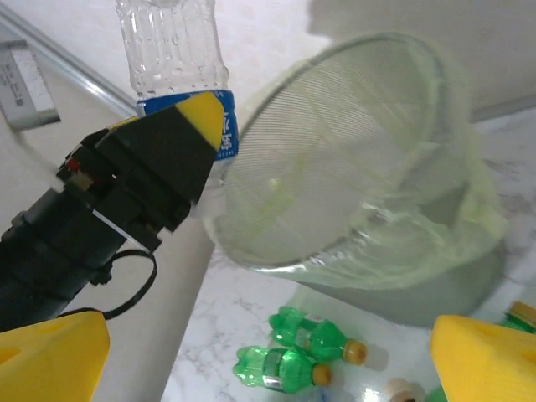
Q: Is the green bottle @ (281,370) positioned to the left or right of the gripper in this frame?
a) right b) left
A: a
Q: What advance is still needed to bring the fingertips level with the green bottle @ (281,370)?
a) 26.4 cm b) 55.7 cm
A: a
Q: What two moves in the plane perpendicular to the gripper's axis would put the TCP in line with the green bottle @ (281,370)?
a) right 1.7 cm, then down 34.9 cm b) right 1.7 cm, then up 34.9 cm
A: a
